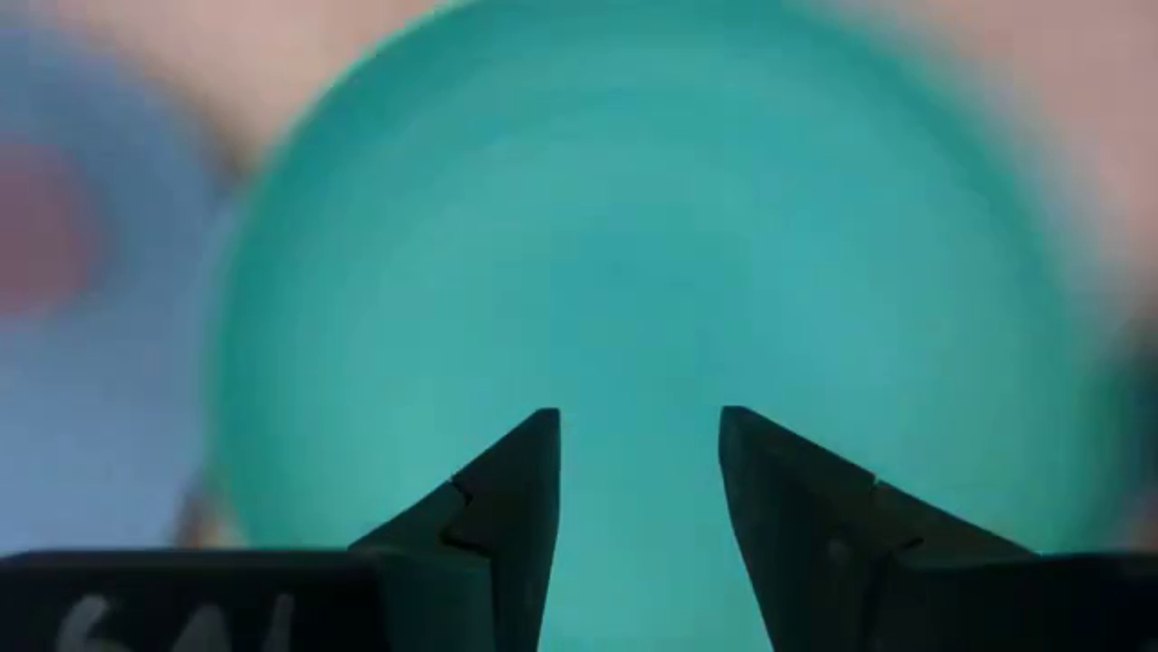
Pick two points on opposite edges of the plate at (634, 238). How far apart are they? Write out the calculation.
Physical size ≈ 29.9 cm
Opposite edges: (221, 325), (1090, 325)
Size in the image = 1090 - 221 = 869 px
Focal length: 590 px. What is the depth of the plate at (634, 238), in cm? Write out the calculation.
Depth = focal length · physical size / size in the image = 590 · 29.9 / 869 = 20.3 cm
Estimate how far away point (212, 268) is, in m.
0.204
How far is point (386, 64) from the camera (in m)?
0.186
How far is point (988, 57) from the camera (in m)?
0.177
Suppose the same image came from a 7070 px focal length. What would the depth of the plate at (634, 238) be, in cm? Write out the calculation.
Depth = focal length · physical size / size in the image = 7070 · 29.9 / 869 = 243.3 cm
